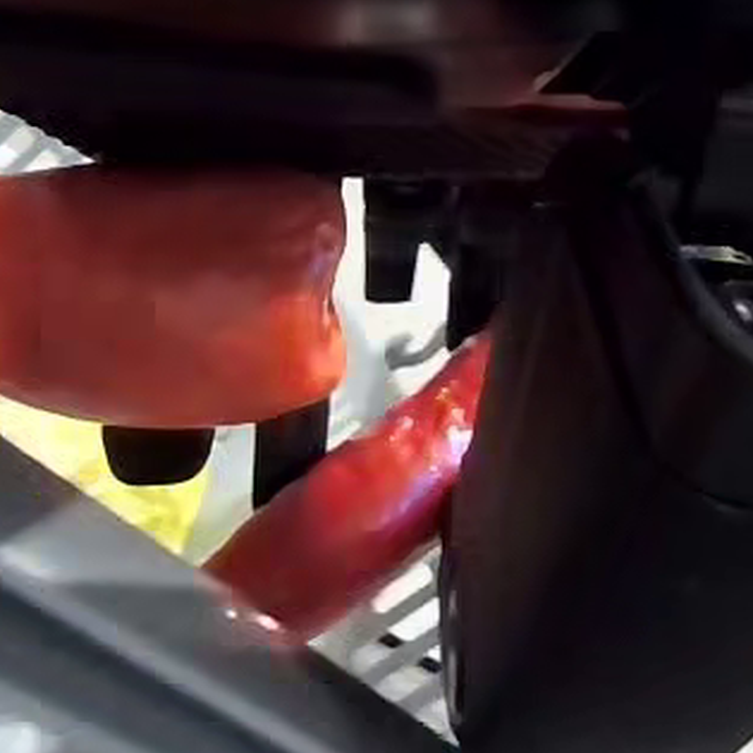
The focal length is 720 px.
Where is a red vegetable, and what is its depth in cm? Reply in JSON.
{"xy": [350, 505], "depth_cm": 11.6}
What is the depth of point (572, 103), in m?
0.055
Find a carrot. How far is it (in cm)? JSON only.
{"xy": [108, 288], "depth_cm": 8.6}
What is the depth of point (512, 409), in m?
0.065
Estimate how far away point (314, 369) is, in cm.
9.6
